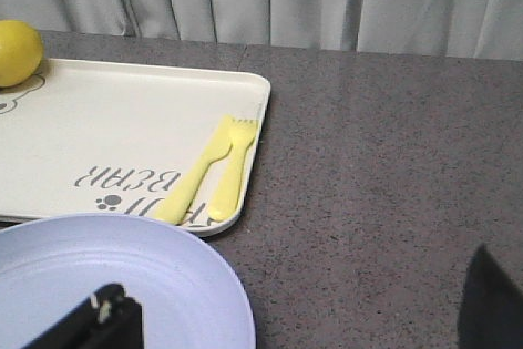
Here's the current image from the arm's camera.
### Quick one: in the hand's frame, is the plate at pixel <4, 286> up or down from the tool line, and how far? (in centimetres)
Down by 12.7cm.

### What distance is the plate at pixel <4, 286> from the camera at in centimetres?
36.0cm.

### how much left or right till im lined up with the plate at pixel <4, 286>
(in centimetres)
Left by 18.8cm.

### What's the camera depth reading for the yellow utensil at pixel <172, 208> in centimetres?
42.6cm.

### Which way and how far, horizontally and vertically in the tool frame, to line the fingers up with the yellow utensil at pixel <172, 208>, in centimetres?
Left by 9.4cm; down by 10.8cm.

